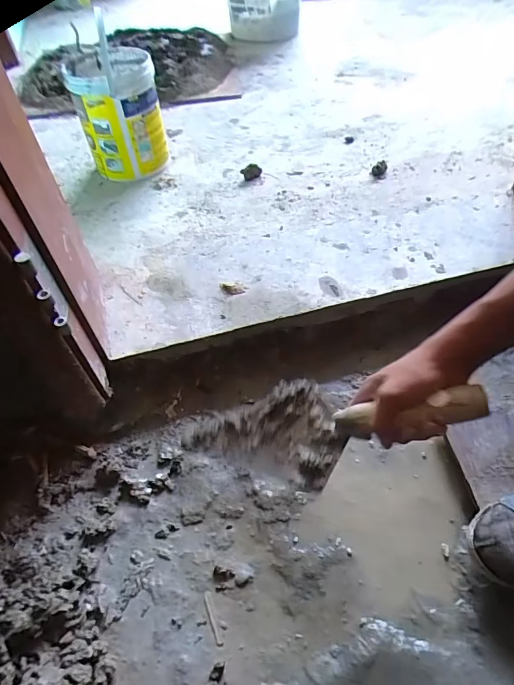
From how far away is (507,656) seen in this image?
42.3cm

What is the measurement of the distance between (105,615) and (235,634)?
14.6 centimetres

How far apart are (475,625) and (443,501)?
13.4cm

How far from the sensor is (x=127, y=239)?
2.626ft

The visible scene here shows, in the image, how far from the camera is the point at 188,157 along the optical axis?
39.03 inches

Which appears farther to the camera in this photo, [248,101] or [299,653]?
[248,101]

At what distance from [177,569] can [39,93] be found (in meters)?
1.372

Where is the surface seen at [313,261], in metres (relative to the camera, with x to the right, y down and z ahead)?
(0.096, -0.139, 0.718)

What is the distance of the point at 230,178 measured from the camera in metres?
0.915

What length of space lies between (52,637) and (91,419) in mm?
251

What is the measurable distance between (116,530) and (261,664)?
8.86 inches

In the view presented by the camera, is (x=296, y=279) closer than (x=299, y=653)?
No

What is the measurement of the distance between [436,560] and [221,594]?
9.96 inches

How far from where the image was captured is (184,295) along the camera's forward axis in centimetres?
68.3

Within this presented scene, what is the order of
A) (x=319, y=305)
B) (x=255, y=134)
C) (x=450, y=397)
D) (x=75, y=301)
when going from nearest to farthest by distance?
1. (x=450, y=397)
2. (x=75, y=301)
3. (x=319, y=305)
4. (x=255, y=134)

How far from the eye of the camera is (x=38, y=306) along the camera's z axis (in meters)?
0.437

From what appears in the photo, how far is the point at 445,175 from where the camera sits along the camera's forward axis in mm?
891

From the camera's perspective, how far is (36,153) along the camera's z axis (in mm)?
514

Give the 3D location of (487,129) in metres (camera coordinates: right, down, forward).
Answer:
(0.553, -0.511, 1.007)

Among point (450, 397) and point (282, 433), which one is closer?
point (450, 397)

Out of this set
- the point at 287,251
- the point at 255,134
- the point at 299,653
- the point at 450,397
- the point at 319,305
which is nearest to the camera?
the point at 450,397

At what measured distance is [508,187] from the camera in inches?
33.49

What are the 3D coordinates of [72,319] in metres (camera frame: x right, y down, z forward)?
(-0.225, -0.029, 0.512)
